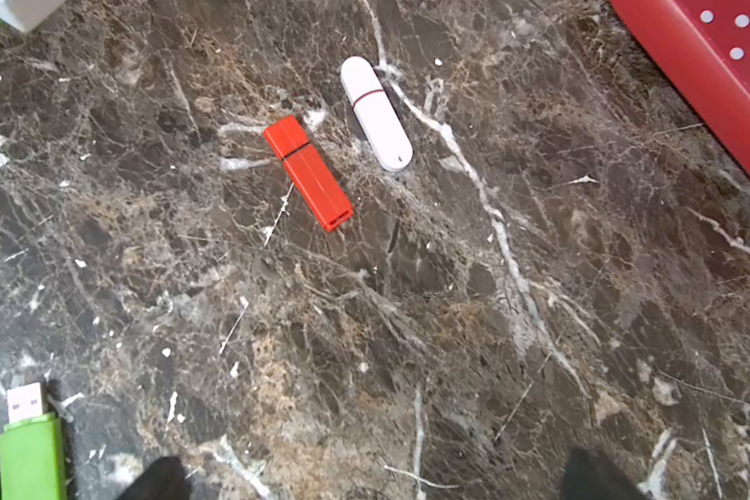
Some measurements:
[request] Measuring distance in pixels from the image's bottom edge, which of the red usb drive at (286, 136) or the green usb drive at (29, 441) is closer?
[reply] the green usb drive
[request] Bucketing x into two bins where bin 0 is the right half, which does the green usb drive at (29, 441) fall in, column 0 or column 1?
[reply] column 1
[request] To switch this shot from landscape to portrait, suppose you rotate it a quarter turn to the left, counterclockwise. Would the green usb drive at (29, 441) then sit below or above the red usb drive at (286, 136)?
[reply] below
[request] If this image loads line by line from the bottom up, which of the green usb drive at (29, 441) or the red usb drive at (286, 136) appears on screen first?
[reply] the green usb drive
